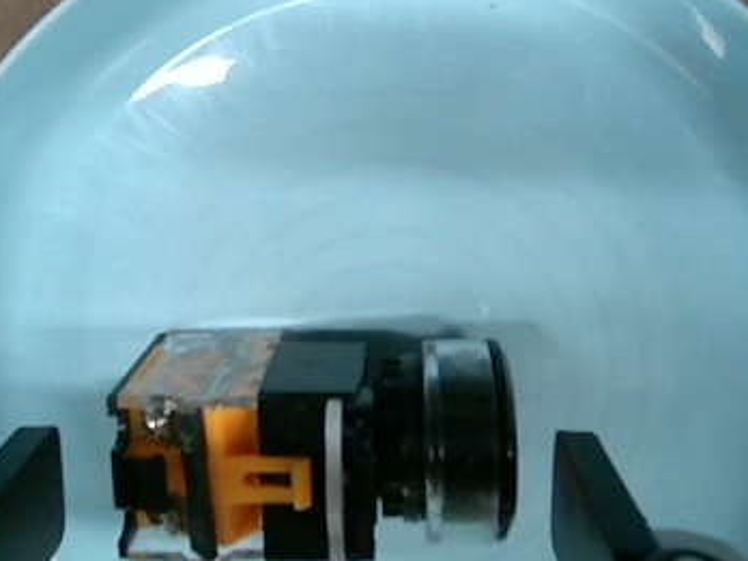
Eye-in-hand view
The sideways and vertical offset from the gripper's axis to the orange switch at pixel column 314, row 450 is 0.1 in right and 0.7 in up.
The distance from the fingertips to the blue plate at pixel column 396, row 67 is 3.2 in.
